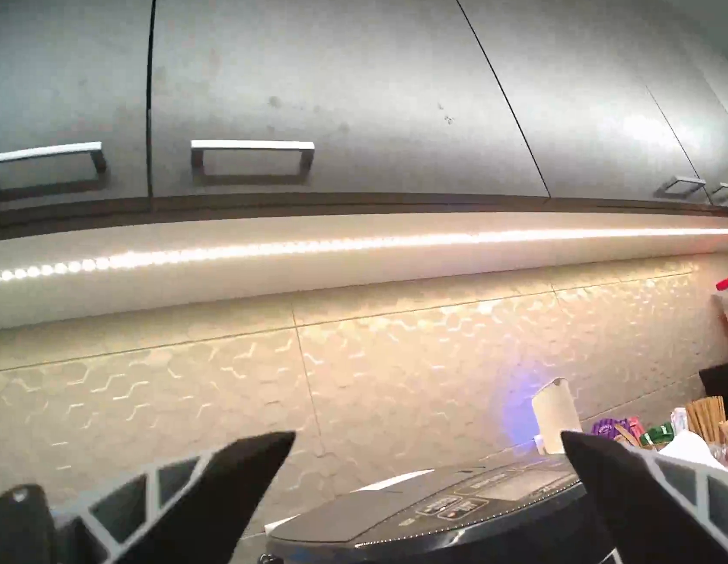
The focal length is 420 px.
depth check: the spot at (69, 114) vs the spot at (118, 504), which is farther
That would be the spot at (69, 114).
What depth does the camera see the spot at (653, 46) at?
96 cm, roughly.
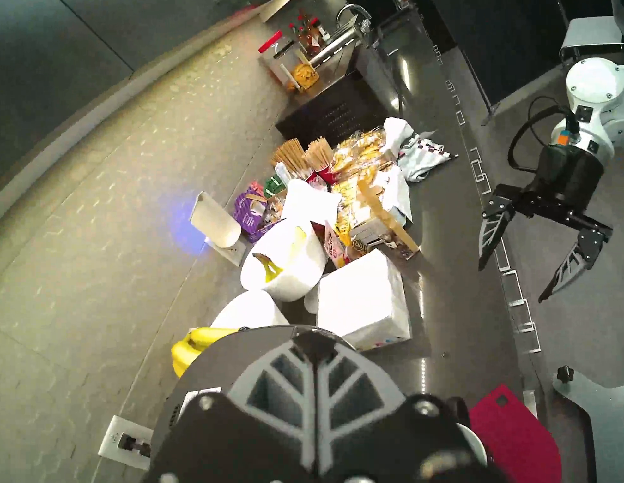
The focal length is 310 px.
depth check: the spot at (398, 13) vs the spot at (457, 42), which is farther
That would be the spot at (398, 13).
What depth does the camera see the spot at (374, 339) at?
58 cm, roughly.
